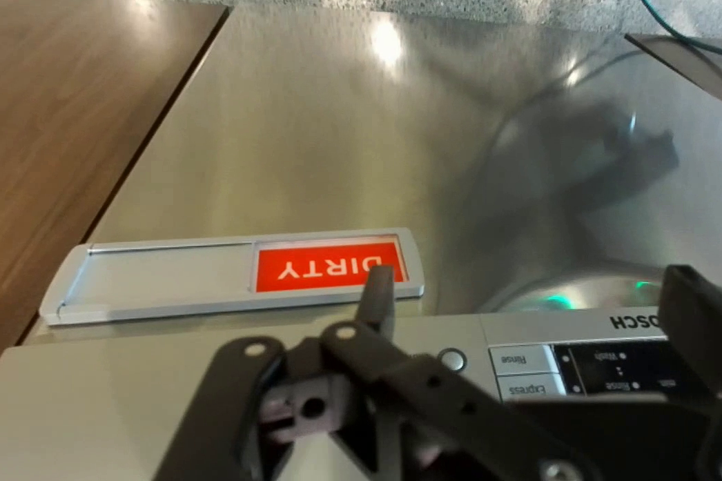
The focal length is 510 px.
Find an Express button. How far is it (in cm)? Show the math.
Pixel: (530, 384)
Endpoints: (499, 389), (562, 384)
Size in the image = sqrt((562 - 499)^2 + (389 - 384)^2) = 63 px
Actual size ≈ 2.9 cm
Distance = focal length * actual size / size in the image = 510 * 2.9 / 63 = 23.5 cm
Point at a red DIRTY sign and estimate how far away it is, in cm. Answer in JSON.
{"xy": [317, 266], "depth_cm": 27.1}
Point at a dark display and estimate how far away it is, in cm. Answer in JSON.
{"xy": [607, 364], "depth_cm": 23.2}
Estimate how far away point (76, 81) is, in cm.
45.9
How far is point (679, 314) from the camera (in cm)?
14.9
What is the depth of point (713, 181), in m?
0.421
